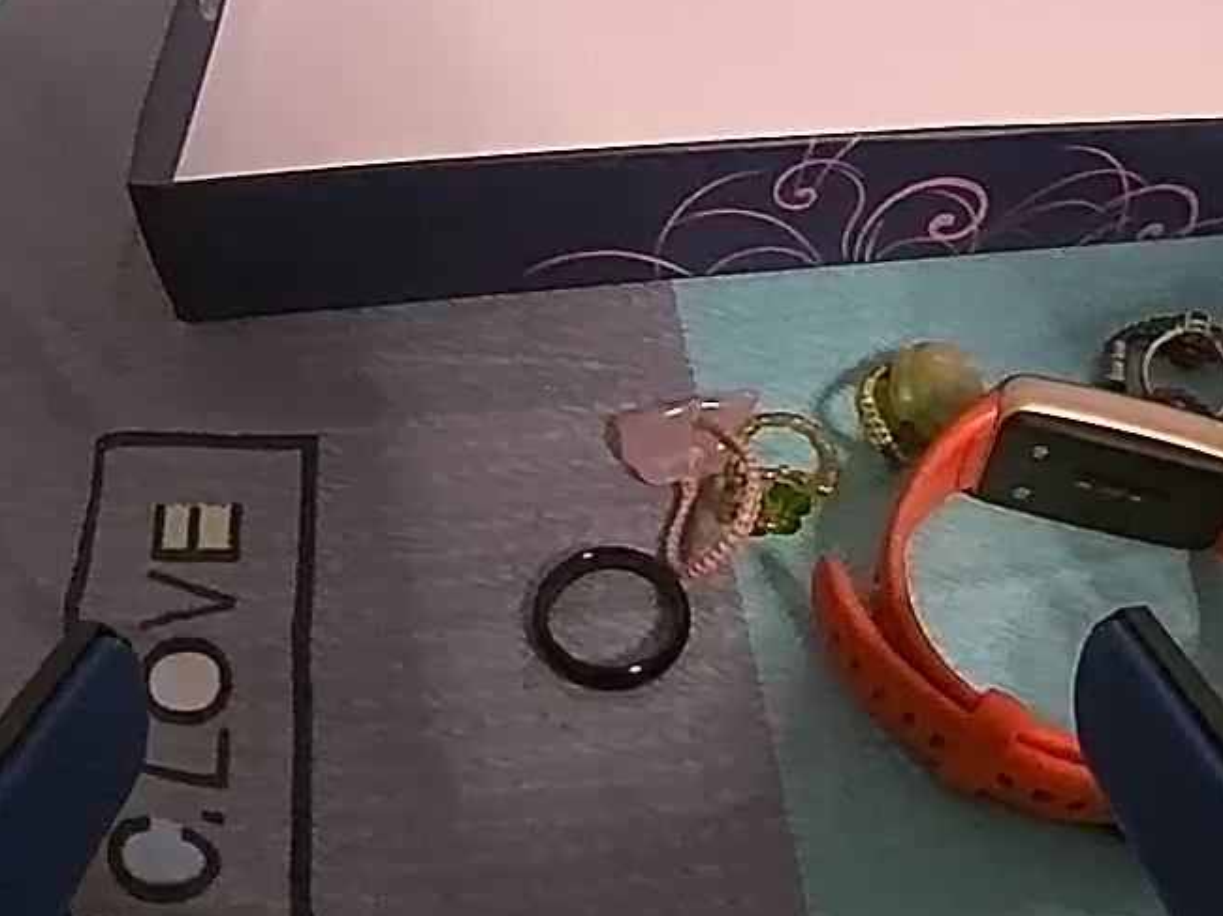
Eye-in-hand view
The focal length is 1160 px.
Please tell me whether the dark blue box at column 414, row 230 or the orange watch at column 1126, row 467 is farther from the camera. The dark blue box, it's more distant.
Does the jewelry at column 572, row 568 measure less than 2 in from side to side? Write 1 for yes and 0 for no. 1
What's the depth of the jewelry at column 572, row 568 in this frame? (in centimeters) Roughly 16.6 cm.
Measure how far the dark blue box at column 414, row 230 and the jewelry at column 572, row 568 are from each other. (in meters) The distance is about 0.062 m.
